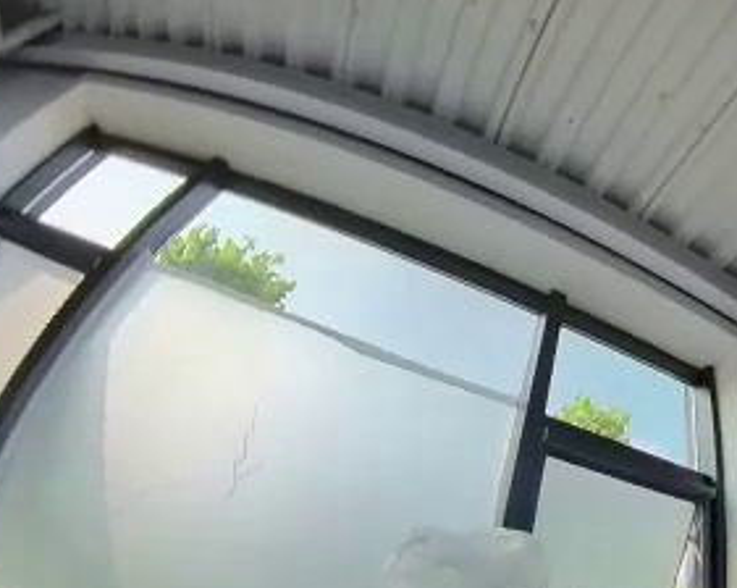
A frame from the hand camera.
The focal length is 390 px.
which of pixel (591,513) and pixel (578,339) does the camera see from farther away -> Given pixel (591,513) and pixel (578,339), the farther one from the lens is pixel (578,339).
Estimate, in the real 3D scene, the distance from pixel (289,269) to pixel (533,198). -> The distance separating pixel (289,269) and pixel (533,198) is roughly 1.00 m.
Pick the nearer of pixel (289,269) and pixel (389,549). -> Between pixel (289,269) and pixel (389,549), the one closer to the camera is pixel (389,549).
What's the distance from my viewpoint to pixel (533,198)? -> Pixel (533,198) lies at roughly 1.51 m from the camera.
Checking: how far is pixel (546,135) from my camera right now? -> The distance from the camera to pixel (546,135) is 1.50 m.
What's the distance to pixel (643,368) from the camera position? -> Relative to the camera, pixel (643,368) sits at a depth of 1.49 m.
